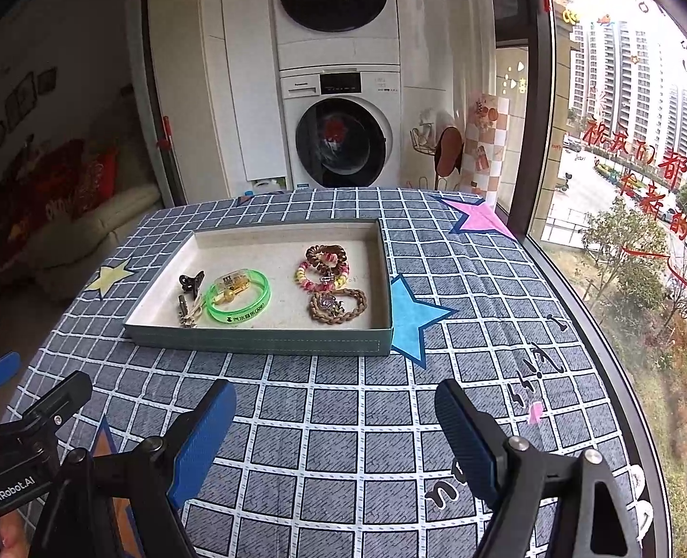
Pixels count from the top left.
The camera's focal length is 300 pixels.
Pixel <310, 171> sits 147.4 cm from the camera.
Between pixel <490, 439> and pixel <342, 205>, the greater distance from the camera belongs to pixel <342, 205>.
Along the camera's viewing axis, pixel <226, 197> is 129.2 cm out.
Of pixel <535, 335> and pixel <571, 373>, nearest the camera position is pixel <571, 373>.
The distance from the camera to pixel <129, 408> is 21.1 cm.
